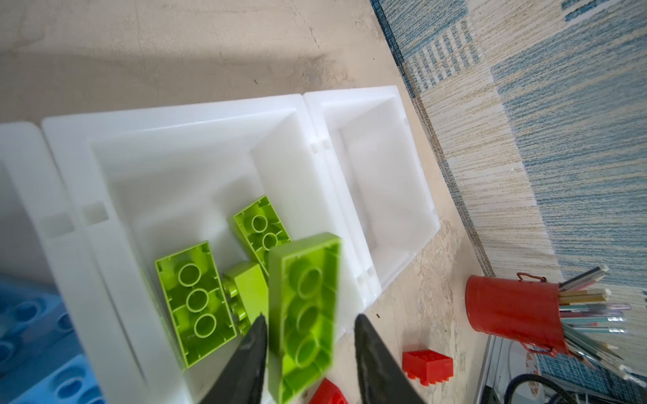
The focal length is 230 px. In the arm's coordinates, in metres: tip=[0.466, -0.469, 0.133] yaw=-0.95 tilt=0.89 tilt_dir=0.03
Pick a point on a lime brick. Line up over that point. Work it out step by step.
Lime brick: pixel (304, 279)
Going straight down, the gripper lands at: (309, 325)
Gap right in the picture ≈ -0.005 m
Gap up in the picture ≈ 0.018 m
Picture right, in the arm's axes = (cos(yaw), sin(yaw)) = (cos(-0.95), sin(-0.95)) = (0.582, -0.813)
Picture up, in the arm's axes = (-sin(yaw), cos(yaw)) = (0.813, 0.582)
Move = gap right × picture right + gap up × picture up = -0.005 × (0.582, -0.813) + 0.018 × (0.813, 0.582) = (0.012, 0.015) m
New position = tip + move = (0.466, -0.469) + (0.012, 0.015) = (0.478, -0.454) m
Length of the move = √(0.012² + 0.015²) = 0.019 m
Lined up before moving (within 0.02 m)? 0.019 < 0.02, so yes
